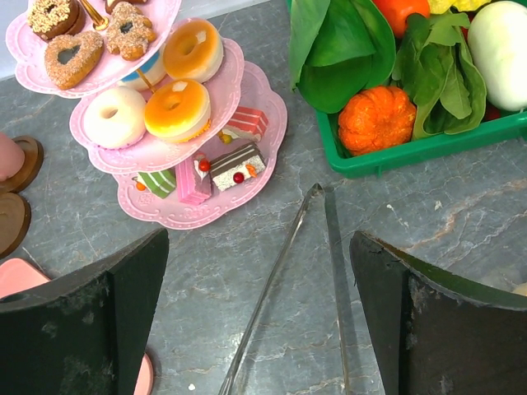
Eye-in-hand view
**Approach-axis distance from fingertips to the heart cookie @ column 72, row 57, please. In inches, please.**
~6.4 in

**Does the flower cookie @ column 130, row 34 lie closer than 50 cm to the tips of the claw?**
Yes

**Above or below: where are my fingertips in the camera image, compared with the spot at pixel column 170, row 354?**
Above

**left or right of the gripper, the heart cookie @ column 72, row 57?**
Left

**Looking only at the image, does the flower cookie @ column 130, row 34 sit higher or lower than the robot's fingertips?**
Higher

